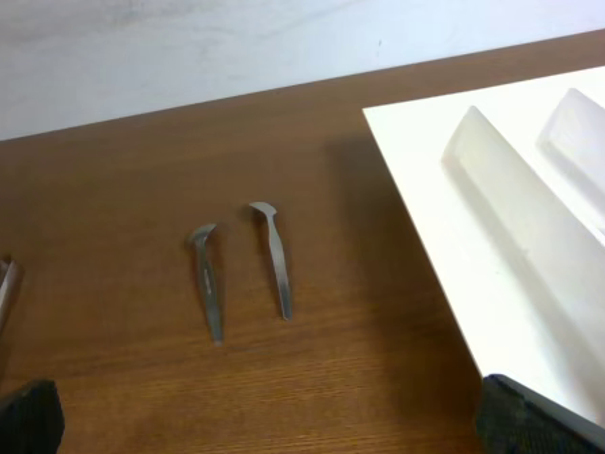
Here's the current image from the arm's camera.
Depth-wise, along the approach, the dull metal spoon seen at x=278, y=258 lies in front of the fingers by 228 mm.
Lining my fingers up with the dull metal spoon seen at x=278, y=258 takes a sideways move of 4 mm to the right.
